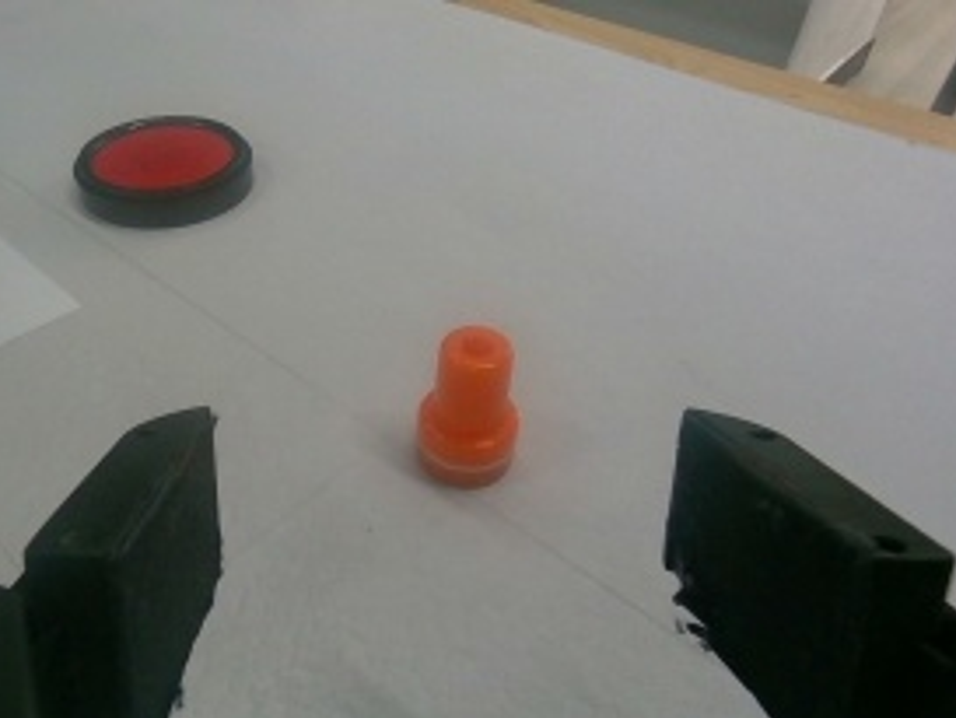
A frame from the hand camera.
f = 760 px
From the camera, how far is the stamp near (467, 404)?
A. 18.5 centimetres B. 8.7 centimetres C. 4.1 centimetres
A. 18.5 centimetres
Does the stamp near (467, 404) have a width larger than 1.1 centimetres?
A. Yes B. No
A. Yes
